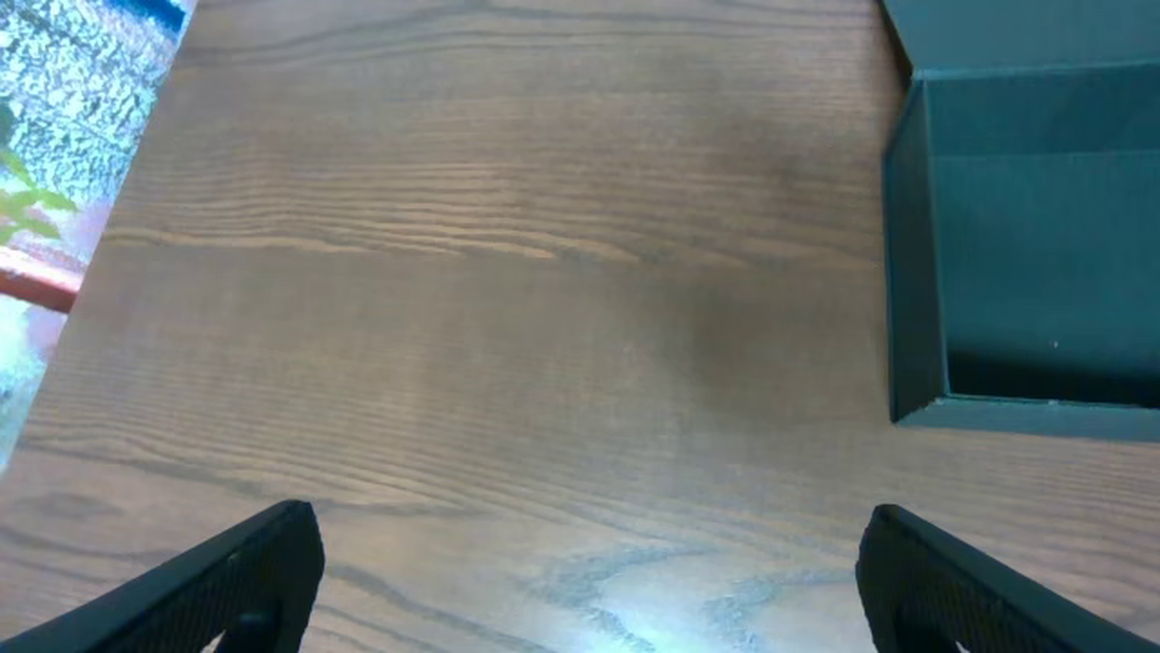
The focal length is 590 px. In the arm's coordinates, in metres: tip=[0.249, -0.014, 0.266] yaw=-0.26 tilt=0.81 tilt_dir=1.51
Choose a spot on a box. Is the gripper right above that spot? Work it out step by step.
Box: at (1021, 164)
Going straight down, the gripper lands at: (678, 532)
Error right in the image ≈ 0.227 m
Error up in the image ≈ 0.222 m
Image right, in the arm's axes = (cos(yaw), sin(yaw)) = (cos(-0.26), sin(-0.26)) = (0.966, -0.257)
Image up, in the arm's axes = (-sin(yaw), cos(yaw)) = (0.257, 0.966)
Move = error right * image right + error up * image up = 0.227 * (0.966, -0.257) + 0.222 * (0.257, 0.966) = (0.276, 0.156) m
New position = tip + move = (0.249, -0.014) + (0.276, 0.156) = (0.525, 0.142) m
Distance to move = sqrt(0.276^2 + 0.156^2) = 0.317 m
Lined up (within 0.02 m)? 0.317 >= 0.02, so no
